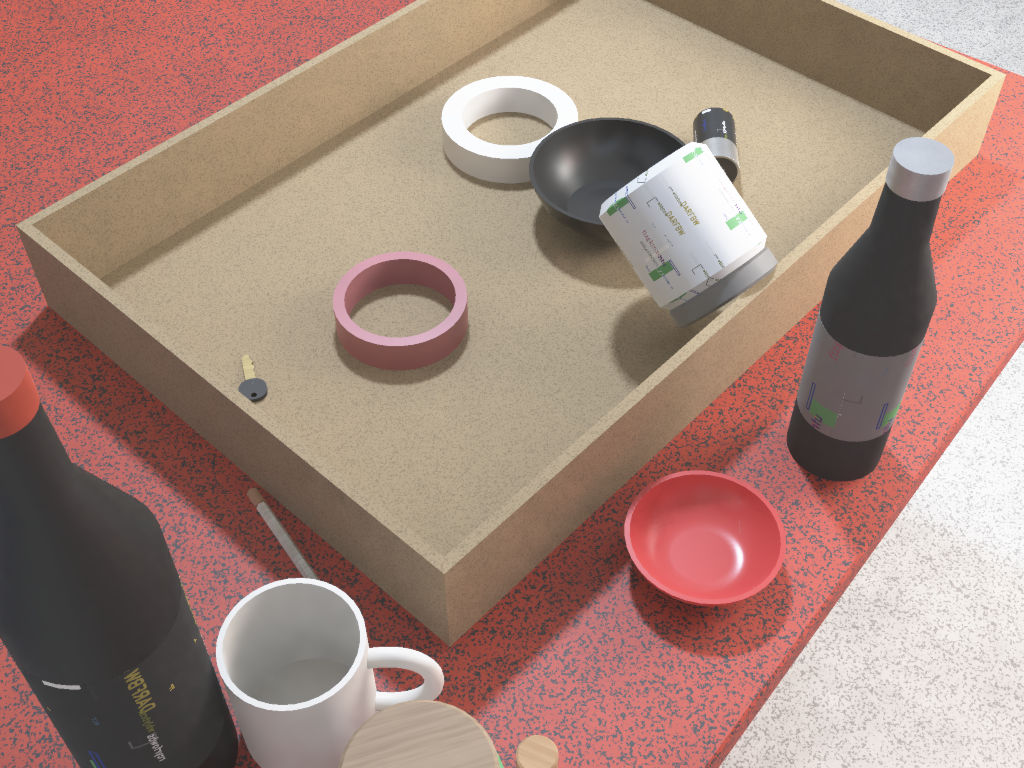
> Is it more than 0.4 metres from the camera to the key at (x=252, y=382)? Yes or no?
yes
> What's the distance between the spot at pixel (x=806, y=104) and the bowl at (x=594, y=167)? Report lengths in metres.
0.205 metres
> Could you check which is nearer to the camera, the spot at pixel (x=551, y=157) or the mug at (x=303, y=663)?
the mug at (x=303, y=663)
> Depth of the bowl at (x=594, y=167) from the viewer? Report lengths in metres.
0.951 metres
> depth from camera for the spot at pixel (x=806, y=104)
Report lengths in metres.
1.023 metres
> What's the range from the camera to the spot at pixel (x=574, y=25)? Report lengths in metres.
1.101 metres
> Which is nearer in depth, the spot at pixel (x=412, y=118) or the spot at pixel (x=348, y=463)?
the spot at pixel (x=348, y=463)
